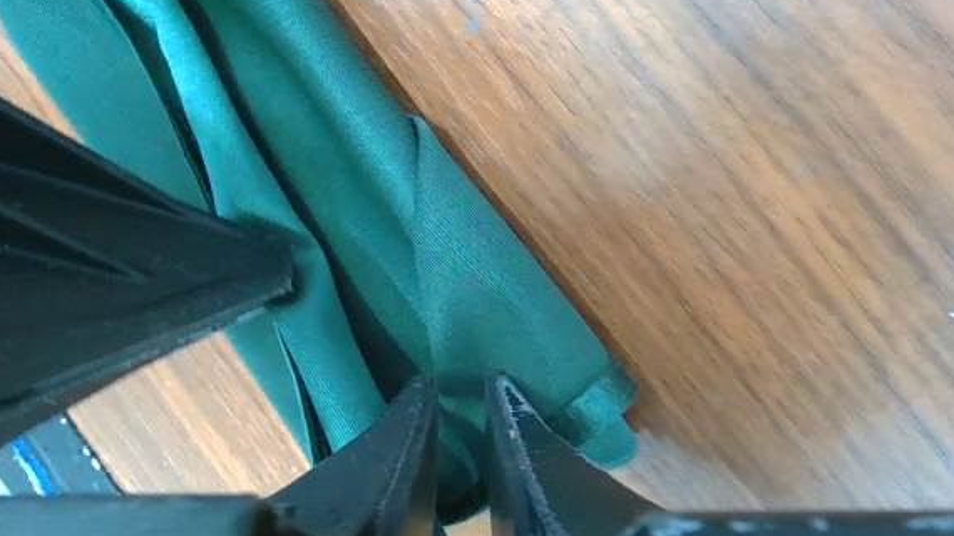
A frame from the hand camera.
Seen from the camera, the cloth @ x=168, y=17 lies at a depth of 0.157 m.
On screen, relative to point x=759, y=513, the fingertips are higher.
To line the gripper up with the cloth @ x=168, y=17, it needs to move 0.070 m left.
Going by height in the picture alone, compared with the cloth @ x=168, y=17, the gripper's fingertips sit lower.
